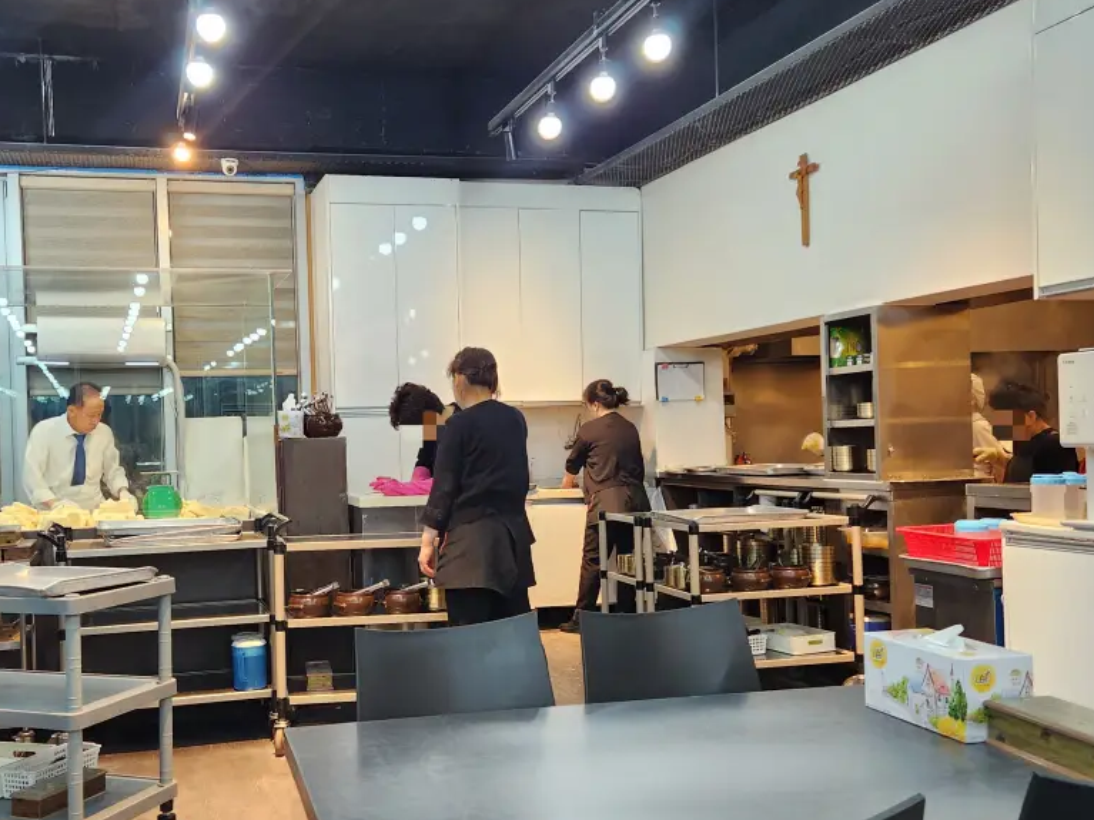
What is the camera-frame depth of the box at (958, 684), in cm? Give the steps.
Edges: (867, 633), (1029, 695)
Physical size across the line of sight ≈ 27.5 cm
Size in the image = sqrt((1029 - 867)^2 + (695 - 633)^2) = 173 px
Focal length ≈ 1140 px
Depth = focal length * physical size / size in the image = 1140 * 27.5 / 173 = 181.2 cm
